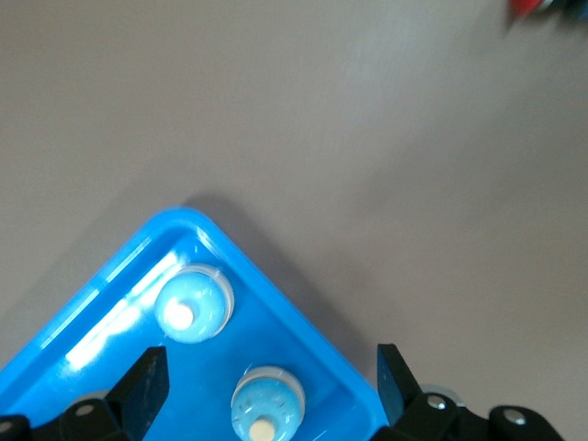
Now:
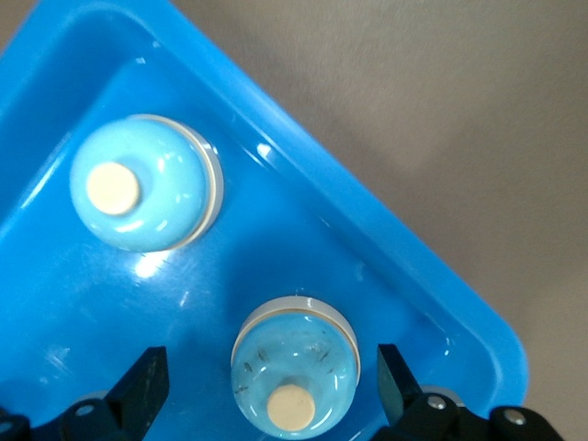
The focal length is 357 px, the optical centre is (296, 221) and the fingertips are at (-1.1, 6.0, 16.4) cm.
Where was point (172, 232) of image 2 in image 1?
[207, 334]
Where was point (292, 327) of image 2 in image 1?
[266, 387]
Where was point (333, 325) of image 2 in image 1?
[289, 387]
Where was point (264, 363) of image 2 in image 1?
[249, 406]
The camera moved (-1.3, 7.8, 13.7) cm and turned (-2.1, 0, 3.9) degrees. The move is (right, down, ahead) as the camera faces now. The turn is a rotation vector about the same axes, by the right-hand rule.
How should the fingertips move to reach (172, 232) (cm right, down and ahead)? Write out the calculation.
Match in image 1: (207, 334)
Lens distortion: small
Without the rotation = (207, 334) rotated by (2.1, 0, -3.9) degrees = (215, 325)
Parallax in y = 325 - 232 = 93 px
Pixels from centre = 325 - 221 = 104 px
Depth = (focal length * move down - pixels from centre * move ahead) / parallax = (357 * 7.8 - 104 * 13.7) / 93 = (2784.6 - 1424.8) / 93 = 1359.8 / 93 = 14.6 cm
Right of the camera = (x - centre x) * depth / focal length = (172 - 296) * 14.6 / 357 = -5.1 cm
Down from the camera = (y - centre y) * depth / focal length = (232 - 221) * 14.6 / 357 = 0.4 cm
From the fingertips = (right, down, depth) - fingertips = (-5.1, 0.4, 14.6) - (-1.1, 6.0, 16.4) = (-4.0, -5.6, -1.8) cm
Is that point where the fingertips would close? no
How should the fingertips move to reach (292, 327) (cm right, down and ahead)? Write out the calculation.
Match in image 1: (266, 387)
Lens distortion: small
Without the rotation = (266, 387) rotated by (2.1, 0, -3.9) degrees = (277, 373)
Parallax in y = 373 - 327 = 46 px
Pixels from centre = 373 - 221 = 152 px
Depth = (focal length * move down - pixels from centre * move ahead) / parallax = (357 * 7.8 - 152 * 13.7) / 46 = (2784.6 - 2082.4) / 46 = 702.2 / 46 = 15.3 cm
Right of the camera = (x - centre x) * depth / focal length = (292 - 296) * 15.3 / 357 = -0.2 cm
Down from the camera = (y - centre y) * depth / focal length = (327 - 221) * 15.3 / 357 = 4.5 cm
From the fingertips = (right, down, depth) - fingertips = (-0.2, 4.5, 15.3) - (-1.1, 6.0, 16.4) = (0.9, -1.5, -1.1) cm
Is that point where the fingertips would close? maybe
